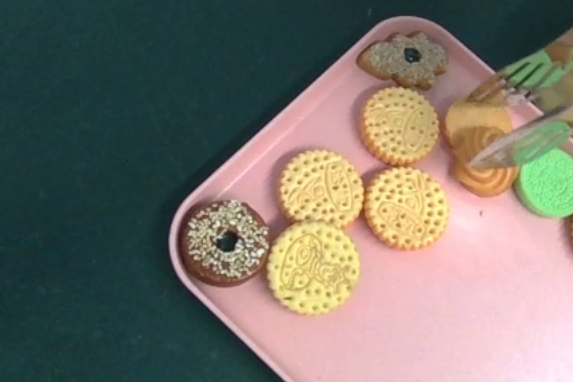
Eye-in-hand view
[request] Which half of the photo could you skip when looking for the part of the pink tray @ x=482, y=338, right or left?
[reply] left
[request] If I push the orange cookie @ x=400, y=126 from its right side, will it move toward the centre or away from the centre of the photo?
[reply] toward the centre
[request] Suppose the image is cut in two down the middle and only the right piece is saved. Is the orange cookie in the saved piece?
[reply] yes
